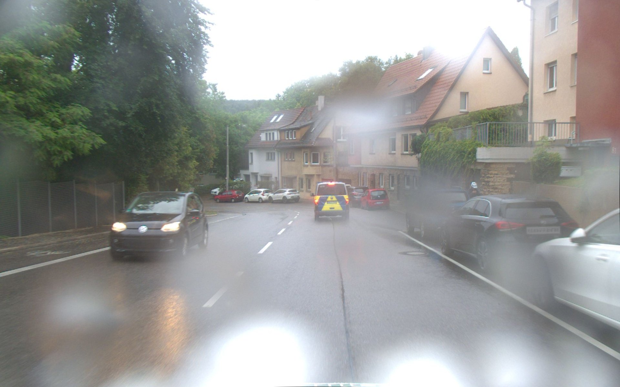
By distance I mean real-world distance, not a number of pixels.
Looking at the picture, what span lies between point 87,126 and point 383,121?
31114 mm

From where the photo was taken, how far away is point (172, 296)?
7.69m

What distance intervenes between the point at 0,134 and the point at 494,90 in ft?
108

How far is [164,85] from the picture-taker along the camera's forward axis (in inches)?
728

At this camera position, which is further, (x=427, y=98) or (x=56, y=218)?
(x=427, y=98)

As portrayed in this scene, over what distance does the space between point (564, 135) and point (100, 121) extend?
21.3 m

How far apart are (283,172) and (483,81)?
32.2 m

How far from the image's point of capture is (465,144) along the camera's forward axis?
76.6ft

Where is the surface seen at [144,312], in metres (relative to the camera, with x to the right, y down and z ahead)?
(-2.13, 1.46, 6.52)

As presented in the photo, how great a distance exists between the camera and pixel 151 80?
20161 millimetres

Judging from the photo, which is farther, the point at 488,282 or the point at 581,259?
the point at 488,282

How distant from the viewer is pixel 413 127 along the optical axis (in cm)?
3768

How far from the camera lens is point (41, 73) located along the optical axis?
50.8 ft

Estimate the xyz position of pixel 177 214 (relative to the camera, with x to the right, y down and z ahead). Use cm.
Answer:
(-310, 51, 1174)

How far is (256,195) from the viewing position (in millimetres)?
61406

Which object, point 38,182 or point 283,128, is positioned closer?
point 38,182

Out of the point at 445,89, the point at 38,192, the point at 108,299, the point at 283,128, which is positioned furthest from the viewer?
the point at 283,128

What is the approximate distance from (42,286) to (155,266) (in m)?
3.00

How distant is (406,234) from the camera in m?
18.2

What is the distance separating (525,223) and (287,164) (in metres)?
55.0

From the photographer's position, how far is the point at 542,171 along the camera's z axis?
53.5 feet

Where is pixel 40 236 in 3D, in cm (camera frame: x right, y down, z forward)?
(-872, 139, 1655)

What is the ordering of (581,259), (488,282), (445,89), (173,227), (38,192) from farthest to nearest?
(445,89) → (38,192) → (173,227) → (488,282) → (581,259)
